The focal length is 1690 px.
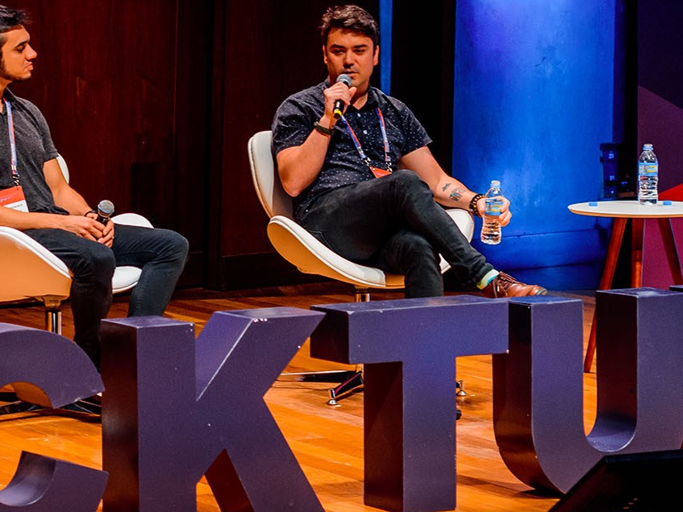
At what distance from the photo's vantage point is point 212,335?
13.4ft

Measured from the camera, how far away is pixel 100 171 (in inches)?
304

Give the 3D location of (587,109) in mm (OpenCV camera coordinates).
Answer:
(1225, -733, 8497)

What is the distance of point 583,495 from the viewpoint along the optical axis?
10.9 feet

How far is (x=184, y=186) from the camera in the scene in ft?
26.2

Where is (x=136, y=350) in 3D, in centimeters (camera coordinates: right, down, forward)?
(-47, 21, 382)

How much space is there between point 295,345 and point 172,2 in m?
3.99

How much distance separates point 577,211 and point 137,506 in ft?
9.00

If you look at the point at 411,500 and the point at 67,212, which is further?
the point at 67,212

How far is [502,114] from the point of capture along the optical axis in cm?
821

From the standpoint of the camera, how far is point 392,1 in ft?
27.1

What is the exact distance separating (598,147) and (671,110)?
1.22 m

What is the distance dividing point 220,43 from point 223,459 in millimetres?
4038

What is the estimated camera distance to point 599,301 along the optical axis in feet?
14.6

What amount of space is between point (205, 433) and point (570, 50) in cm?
492

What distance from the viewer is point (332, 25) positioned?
5795 millimetres

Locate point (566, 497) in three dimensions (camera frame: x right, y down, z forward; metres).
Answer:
(0.44, 0.47, 3.37)

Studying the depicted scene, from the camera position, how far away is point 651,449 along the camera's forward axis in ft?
14.5

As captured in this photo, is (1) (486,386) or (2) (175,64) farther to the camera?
(2) (175,64)

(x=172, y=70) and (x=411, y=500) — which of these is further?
(x=172, y=70)

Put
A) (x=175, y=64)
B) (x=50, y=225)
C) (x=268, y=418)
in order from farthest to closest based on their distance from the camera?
(x=175, y=64), (x=50, y=225), (x=268, y=418)

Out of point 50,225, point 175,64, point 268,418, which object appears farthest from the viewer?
point 175,64

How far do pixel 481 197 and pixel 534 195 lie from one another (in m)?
2.67
